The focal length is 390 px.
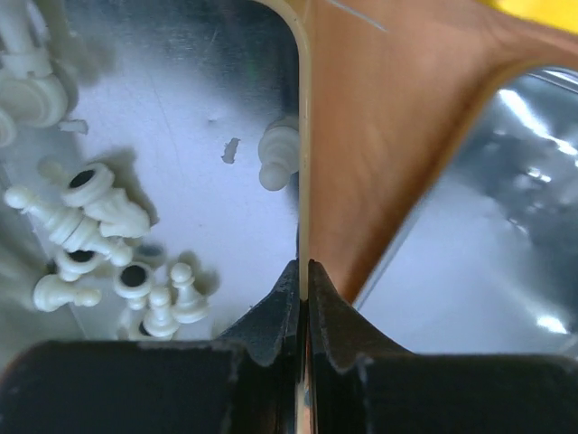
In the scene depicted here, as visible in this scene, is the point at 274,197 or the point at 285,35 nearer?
the point at 285,35

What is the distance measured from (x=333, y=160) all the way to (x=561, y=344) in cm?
13.7

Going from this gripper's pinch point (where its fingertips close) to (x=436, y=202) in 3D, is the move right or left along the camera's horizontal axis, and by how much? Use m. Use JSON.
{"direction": "right", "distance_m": 0.045}

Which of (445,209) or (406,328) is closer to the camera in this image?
(445,209)

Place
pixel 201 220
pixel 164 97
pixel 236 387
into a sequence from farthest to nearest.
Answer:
pixel 201 220 → pixel 164 97 → pixel 236 387

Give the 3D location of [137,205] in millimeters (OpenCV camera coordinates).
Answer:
(-61, -4, 160)

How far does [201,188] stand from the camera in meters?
0.151

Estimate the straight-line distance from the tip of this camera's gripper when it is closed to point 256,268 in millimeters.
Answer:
28

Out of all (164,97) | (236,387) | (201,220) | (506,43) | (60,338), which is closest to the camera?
(236,387)

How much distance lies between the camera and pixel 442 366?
33 mm

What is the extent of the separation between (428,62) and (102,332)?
0.635ft

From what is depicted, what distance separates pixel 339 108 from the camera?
125mm

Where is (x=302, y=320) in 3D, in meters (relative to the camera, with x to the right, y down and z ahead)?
(0.004, 0.028, 0.104)

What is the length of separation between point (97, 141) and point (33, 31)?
0.126 ft

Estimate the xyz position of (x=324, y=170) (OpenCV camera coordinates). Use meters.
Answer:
(0.013, -0.016, 0.138)

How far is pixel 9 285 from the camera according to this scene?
0.176 m

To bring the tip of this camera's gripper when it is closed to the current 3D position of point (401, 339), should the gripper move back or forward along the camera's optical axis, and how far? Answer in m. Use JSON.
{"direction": "forward", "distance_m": 0.032}

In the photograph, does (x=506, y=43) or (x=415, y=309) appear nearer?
(x=506, y=43)

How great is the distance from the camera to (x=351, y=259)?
6.32 inches

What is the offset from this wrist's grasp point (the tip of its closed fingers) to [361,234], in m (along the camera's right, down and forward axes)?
(0.022, -0.012, 0.003)

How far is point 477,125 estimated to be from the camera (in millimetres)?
115

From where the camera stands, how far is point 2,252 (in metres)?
0.171

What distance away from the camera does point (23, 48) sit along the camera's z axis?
0.129 meters

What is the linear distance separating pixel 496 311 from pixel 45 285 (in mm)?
200

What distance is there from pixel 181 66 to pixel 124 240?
82 mm

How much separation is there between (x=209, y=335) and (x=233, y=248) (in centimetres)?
6.4

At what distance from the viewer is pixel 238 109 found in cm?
12.9
